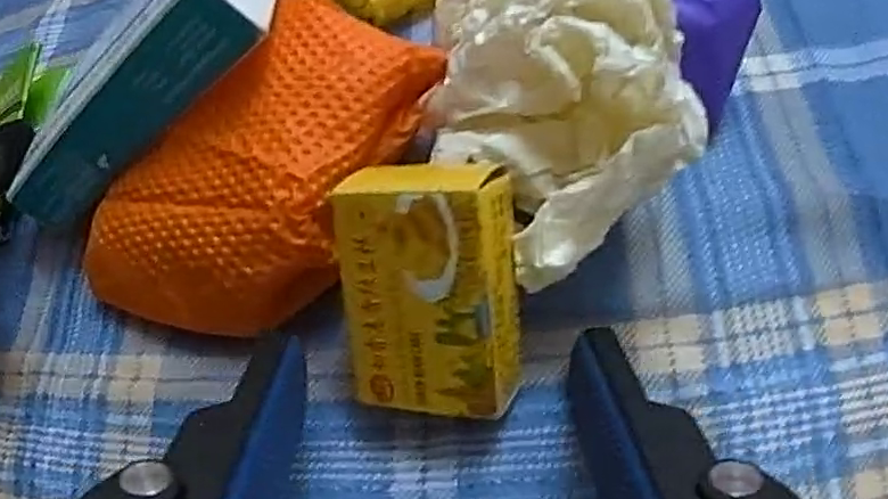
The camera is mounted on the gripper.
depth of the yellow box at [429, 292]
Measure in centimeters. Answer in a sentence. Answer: It's about 11.2 centimetres away.
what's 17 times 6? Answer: 102
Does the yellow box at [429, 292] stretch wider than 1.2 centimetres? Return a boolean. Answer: true
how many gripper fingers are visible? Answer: two
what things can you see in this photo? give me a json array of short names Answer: ["yellow box", "orange textured package", "crumpled cream paper-like item", "teal and white box", "purple item", "green item", "plaid cloth", "gripper fingers"]
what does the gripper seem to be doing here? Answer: reaching to grab a small box
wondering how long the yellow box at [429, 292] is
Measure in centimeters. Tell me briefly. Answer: Somewhere around 4.3 centimetres.
